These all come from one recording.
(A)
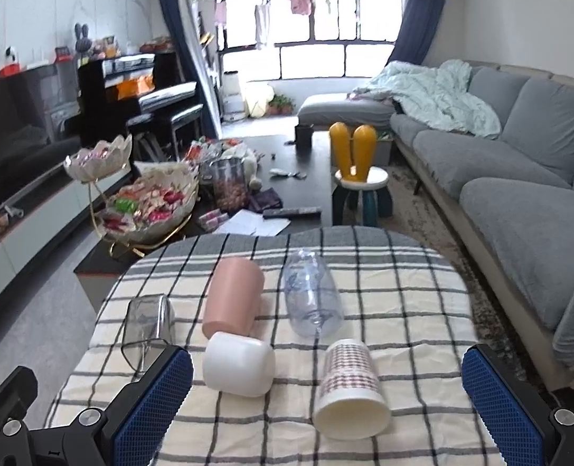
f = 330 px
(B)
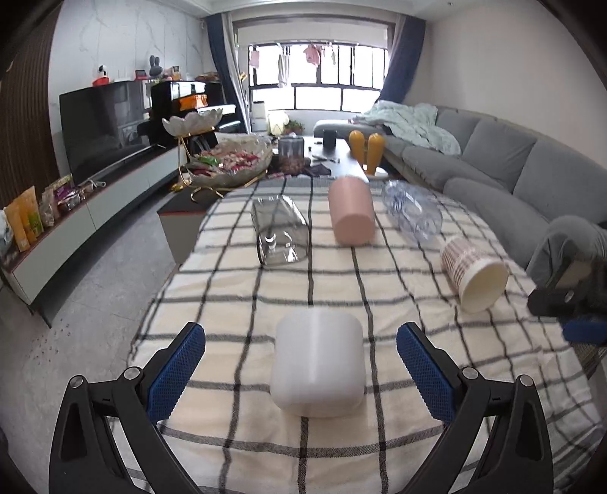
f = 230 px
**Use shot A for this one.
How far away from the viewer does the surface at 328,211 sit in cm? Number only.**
88.7

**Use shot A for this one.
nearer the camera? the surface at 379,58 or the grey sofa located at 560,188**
grey sofa located at 560,188

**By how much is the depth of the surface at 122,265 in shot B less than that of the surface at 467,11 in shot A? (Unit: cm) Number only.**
129.9

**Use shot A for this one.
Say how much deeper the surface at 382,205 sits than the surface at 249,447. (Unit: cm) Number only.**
133.5

